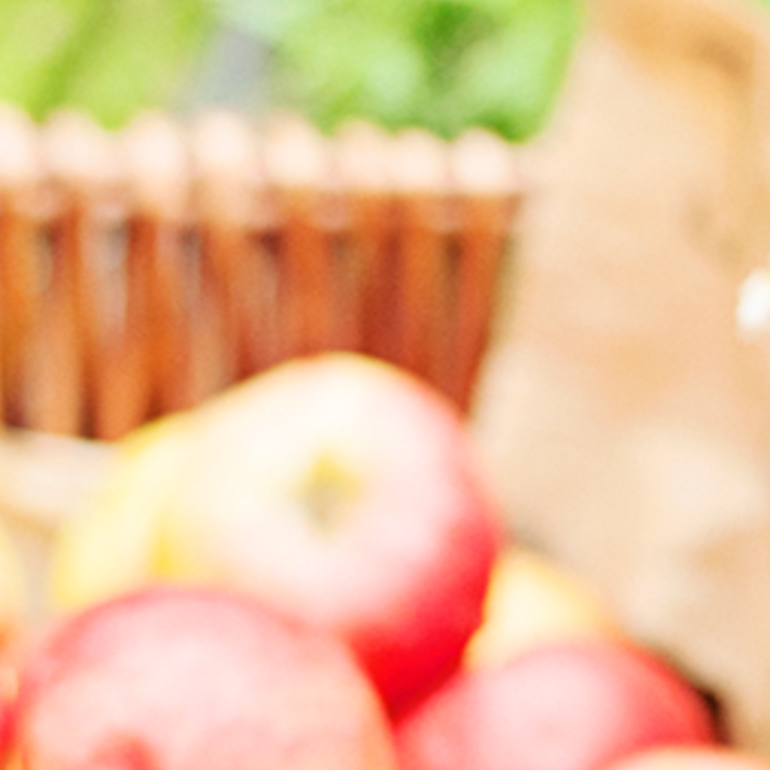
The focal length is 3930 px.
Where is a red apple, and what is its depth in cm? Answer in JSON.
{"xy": [307, 513], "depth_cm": 78.5}
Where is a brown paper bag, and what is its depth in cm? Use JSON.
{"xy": [750, 425], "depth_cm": 80.6}
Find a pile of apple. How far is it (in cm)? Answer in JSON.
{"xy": [165, 650], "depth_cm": 68.6}
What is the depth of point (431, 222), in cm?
89.6
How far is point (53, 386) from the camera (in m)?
0.904
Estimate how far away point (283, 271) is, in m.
0.895
